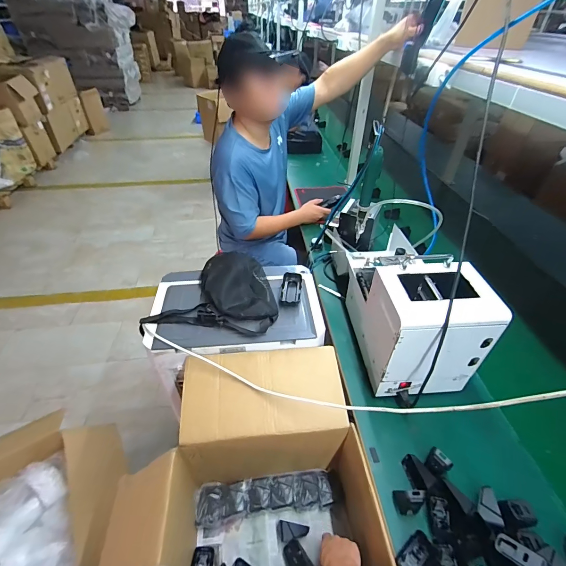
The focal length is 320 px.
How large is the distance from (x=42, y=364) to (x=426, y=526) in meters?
2.146

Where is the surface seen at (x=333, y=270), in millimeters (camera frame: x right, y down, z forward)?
(191, -45, 1193)

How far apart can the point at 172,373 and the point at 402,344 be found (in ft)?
1.811

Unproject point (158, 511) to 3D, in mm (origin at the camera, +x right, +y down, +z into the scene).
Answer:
(-220, 402, 559)

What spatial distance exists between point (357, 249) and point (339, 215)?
0.506ft

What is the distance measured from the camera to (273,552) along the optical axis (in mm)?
716

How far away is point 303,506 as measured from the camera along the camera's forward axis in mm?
754

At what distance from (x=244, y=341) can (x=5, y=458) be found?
922 mm

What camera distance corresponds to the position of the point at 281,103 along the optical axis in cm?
115.9

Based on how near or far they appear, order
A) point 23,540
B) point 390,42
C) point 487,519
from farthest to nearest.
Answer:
point 390,42
point 23,540
point 487,519

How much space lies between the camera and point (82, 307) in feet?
6.887

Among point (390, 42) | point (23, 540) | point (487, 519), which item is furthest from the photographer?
point (390, 42)

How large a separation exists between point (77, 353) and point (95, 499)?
4.482 feet

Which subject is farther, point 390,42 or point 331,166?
point 331,166

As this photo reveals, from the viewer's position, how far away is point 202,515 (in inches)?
28.87

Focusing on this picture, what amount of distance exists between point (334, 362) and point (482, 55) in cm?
84.0

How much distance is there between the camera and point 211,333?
0.760m

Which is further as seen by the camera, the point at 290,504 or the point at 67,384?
the point at 67,384

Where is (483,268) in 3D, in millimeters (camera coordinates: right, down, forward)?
(1227, -91, 1939)

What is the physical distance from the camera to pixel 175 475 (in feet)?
1.983

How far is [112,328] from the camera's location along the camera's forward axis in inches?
85.86

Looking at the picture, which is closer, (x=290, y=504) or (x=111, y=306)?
(x=290, y=504)

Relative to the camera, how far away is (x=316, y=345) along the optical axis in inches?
30.82
